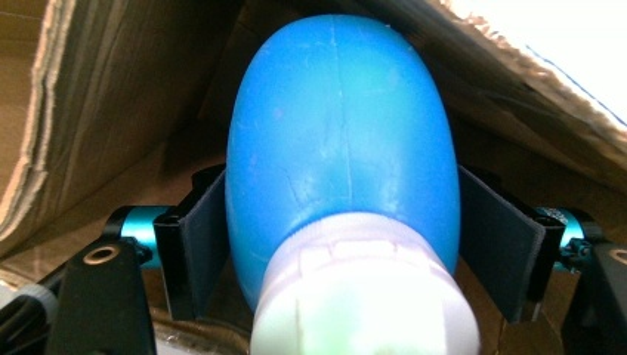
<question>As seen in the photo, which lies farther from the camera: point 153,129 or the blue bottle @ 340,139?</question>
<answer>I think point 153,129.</answer>
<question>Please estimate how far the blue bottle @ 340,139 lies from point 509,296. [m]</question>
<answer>They're about 0.056 meters apart.</answer>
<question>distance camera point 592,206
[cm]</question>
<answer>Depth: 11.3 centimeters.</answer>
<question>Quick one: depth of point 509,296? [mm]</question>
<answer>Somewhere near 75 millimeters.</answer>
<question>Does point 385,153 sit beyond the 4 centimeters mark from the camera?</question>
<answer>Yes</answer>
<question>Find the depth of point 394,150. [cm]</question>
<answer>Approximately 6.1 centimeters.</answer>
